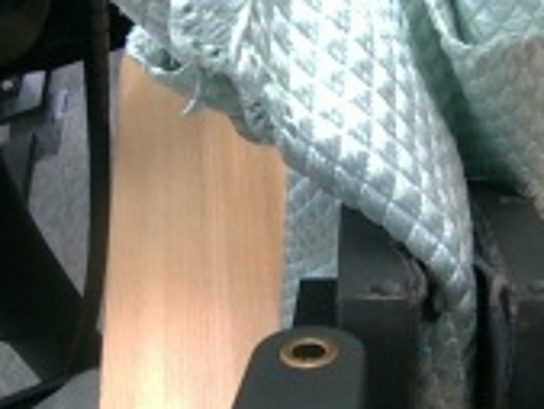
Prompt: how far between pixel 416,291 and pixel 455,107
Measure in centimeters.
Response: 2.6

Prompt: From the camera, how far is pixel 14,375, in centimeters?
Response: 116.6

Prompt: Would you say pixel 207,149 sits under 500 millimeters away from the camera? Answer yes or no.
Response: Yes

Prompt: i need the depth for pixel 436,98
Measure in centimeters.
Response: 8.8

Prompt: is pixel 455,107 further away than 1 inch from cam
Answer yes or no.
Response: Yes

